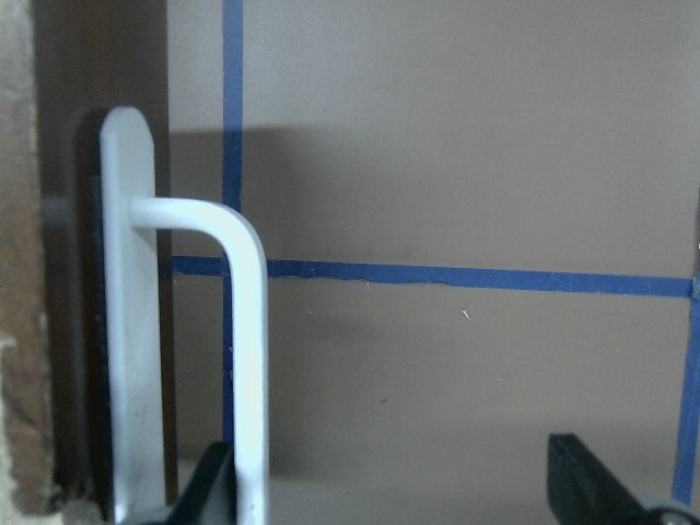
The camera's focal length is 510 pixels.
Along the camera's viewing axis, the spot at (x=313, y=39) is 0.254 m out.
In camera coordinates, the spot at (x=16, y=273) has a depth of 0.093 m.
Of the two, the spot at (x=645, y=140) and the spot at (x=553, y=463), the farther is the spot at (x=645, y=140).
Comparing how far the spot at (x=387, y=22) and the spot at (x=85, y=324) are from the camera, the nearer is the spot at (x=85, y=324).
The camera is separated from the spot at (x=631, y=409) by 0.261 m.
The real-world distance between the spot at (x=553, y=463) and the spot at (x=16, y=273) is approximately 0.139 m.
